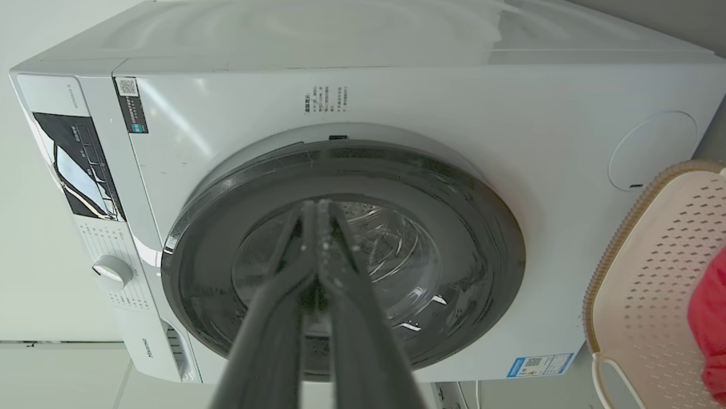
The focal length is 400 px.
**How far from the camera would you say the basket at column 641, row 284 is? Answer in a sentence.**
The depth at the basket at column 641, row 284 is 56.7 centimeters.

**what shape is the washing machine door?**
Round

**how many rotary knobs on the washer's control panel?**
There is one rotary knob.

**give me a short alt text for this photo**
A gripper in front of a white washing machine, with a basket holding something red beside it.

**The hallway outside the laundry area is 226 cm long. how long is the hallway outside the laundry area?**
The hallway is 226 cm long.

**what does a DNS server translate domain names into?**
IP addresses

